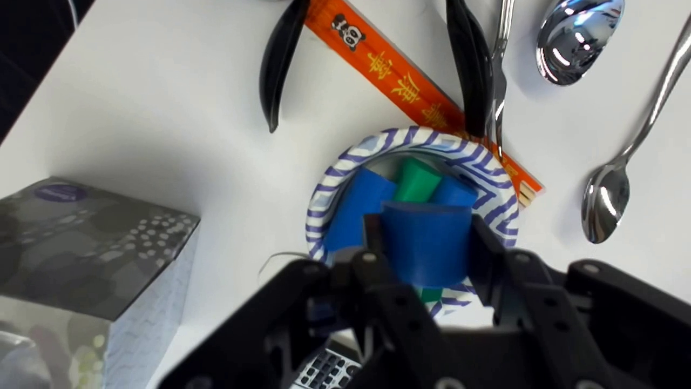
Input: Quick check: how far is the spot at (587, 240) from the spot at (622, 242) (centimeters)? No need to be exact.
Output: About 5 centimeters.
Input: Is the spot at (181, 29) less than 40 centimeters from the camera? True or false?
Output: True
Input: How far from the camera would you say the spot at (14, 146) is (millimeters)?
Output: 284 millimeters or so.
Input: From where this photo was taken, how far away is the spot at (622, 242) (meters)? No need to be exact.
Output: 0.32 meters, roughly.
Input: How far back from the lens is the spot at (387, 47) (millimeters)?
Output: Looks like 264 millimeters.
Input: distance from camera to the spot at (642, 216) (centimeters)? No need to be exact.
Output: The spot at (642, 216) sits about 32 centimeters away.
